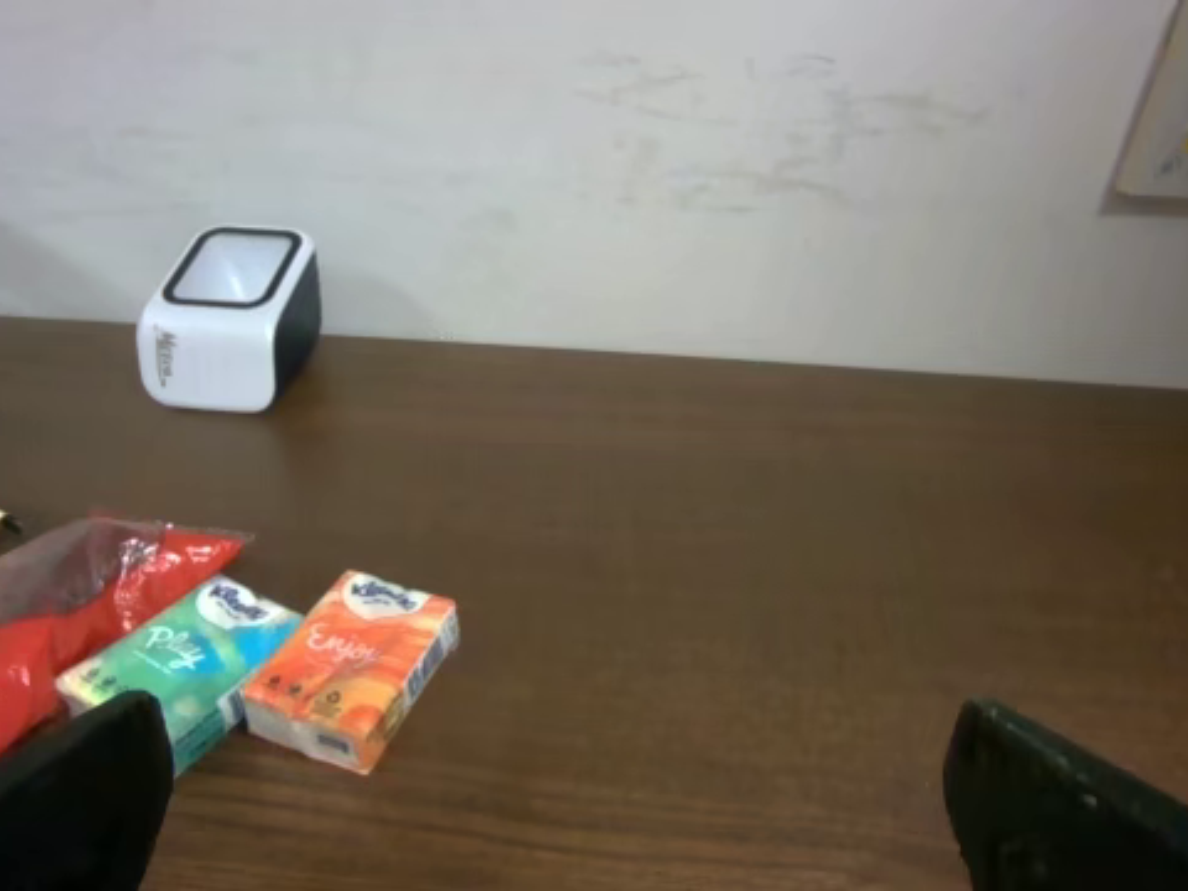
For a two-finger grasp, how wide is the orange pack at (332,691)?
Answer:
5.2cm
